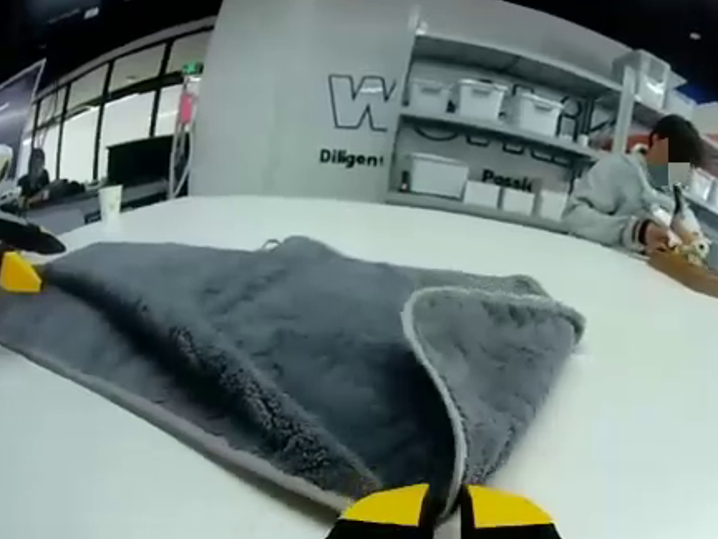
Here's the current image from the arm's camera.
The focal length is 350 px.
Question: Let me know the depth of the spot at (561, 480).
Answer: 11.7 cm

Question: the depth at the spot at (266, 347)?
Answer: 20.2 cm

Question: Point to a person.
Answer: (632, 204)

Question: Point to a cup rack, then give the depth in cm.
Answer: not in view

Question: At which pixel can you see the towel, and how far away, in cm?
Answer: (300, 345), 21.0 cm

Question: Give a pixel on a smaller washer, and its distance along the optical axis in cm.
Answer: not found

